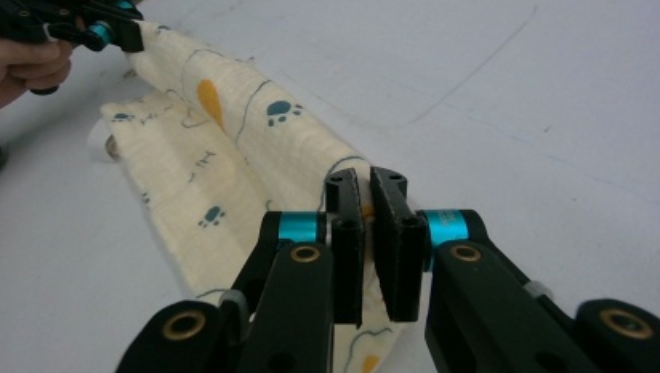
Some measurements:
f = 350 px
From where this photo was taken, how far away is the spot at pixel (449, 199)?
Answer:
I'd estimate 0.162 m.
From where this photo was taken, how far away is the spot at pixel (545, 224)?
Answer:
I'd estimate 0.142 m.
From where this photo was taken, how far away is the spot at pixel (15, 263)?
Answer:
I'd estimate 0.244 m.
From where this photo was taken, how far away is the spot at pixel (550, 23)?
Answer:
I'd estimate 0.204 m.
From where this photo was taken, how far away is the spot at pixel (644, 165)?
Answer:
I'd estimate 0.142 m.
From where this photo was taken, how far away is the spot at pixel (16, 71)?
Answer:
I'd estimate 0.287 m.
